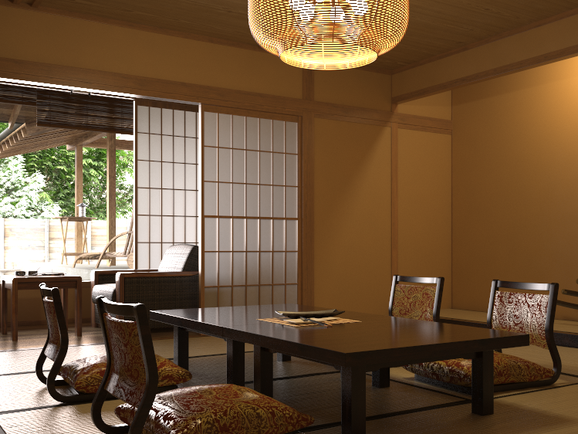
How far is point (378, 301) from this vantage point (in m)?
6.67

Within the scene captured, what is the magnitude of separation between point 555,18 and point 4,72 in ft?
13.4

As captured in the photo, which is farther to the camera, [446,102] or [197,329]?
[446,102]

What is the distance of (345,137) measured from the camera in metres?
6.53

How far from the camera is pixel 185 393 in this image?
2.67 metres

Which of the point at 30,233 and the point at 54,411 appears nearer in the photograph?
the point at 54,411

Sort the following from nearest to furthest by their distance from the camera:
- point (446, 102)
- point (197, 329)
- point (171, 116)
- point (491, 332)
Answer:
point (491, 332) → point (197, 329) → point (446, 102) → point (171, 116)

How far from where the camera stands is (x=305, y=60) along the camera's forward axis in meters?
3.77

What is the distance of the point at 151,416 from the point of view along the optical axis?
2477 millimetres

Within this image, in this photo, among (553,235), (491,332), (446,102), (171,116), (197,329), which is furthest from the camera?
(171,116)

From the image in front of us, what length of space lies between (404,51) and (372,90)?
0.63 metres

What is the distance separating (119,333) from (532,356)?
3.12 metres

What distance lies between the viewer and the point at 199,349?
4926 mm

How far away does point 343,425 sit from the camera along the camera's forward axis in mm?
2594

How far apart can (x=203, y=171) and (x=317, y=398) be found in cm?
290

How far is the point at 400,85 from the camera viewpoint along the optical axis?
6737 millimetres

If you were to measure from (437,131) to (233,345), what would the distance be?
4434 millimetres

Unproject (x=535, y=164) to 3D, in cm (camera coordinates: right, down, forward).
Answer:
(229, -49, 631)

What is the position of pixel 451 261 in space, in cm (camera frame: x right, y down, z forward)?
(172, 47, 720)

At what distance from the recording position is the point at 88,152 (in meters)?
20.1

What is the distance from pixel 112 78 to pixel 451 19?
8.71ft

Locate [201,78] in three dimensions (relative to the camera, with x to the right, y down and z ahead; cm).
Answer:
(-72, -115, 578)

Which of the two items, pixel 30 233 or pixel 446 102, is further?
pixel 30 233
